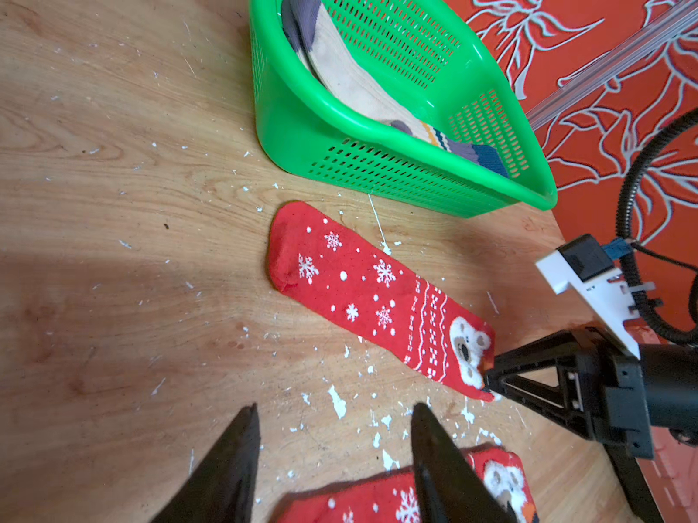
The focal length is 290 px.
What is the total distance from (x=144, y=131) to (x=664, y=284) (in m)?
0.830

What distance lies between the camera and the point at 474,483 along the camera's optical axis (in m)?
0.067

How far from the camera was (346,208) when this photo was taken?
0.908 ft

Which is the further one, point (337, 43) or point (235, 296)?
point (337, 43)

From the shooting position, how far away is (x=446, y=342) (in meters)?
0.290

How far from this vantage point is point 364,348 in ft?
0.764

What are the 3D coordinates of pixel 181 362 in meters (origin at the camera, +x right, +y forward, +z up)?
(-0.091, 0.154, -0.051)

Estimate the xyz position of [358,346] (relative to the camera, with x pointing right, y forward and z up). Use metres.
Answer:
(0.007, 0.230, -0.061)

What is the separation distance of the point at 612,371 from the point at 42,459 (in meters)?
0.330

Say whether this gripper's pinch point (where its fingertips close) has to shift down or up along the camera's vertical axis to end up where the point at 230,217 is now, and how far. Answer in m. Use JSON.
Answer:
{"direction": "up", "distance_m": 0.077}

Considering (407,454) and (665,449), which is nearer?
(407,454)

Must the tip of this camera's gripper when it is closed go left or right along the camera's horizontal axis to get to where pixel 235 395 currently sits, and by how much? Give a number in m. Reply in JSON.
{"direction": "left", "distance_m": 0.059}

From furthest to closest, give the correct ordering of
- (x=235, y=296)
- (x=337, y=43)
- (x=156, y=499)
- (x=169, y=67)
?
(x=337, y=43), (x=169, y=67), (x=235, y=296), (x=156, y=499)

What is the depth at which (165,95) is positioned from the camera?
0.201 metres

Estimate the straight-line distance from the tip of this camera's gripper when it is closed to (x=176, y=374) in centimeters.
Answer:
10.1

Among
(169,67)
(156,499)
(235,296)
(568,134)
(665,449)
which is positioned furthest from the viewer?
(568,134)

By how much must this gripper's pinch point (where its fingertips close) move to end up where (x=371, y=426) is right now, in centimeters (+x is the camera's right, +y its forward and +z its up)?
(2.1, 11.5, -6.1)

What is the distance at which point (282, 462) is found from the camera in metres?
0.168

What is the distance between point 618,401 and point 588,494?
21.1 centimetres

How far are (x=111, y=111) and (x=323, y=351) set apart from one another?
202 millimetres

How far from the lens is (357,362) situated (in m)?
0.223

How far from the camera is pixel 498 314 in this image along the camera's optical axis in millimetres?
373

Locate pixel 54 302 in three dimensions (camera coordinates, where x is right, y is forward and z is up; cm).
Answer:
(-13.9, 13.0, -1.8)

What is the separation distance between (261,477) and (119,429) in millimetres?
75

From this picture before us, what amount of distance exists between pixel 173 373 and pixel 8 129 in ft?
0.485

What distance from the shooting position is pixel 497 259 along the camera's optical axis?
424 millimetres

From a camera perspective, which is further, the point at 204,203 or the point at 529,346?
the point at 529,346
